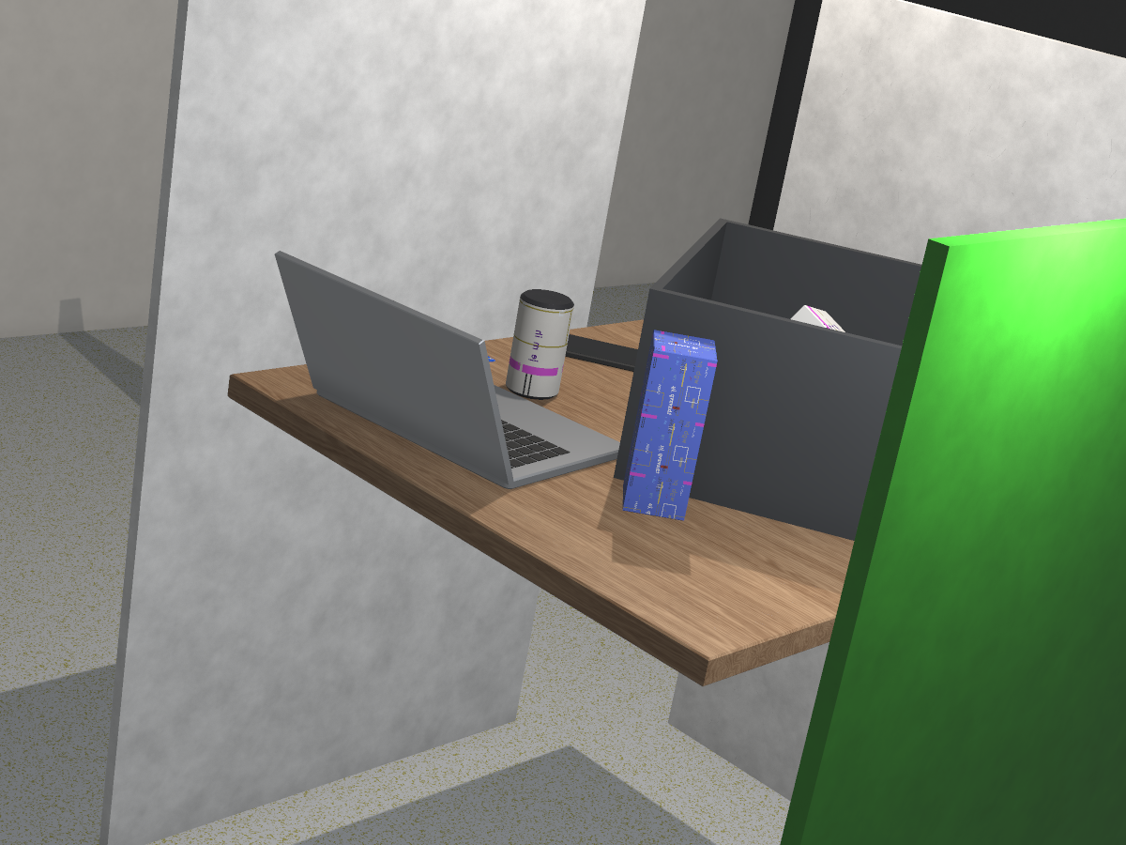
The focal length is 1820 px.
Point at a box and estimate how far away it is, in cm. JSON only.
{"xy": [669, 424], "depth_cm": 188.9}
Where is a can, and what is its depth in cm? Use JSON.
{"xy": [540, 344], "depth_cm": 217.8}
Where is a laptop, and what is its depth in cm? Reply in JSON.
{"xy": [428, 383], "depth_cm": 191.0}
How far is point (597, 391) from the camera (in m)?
2.272
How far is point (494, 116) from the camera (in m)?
2.453
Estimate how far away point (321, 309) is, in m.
1.973
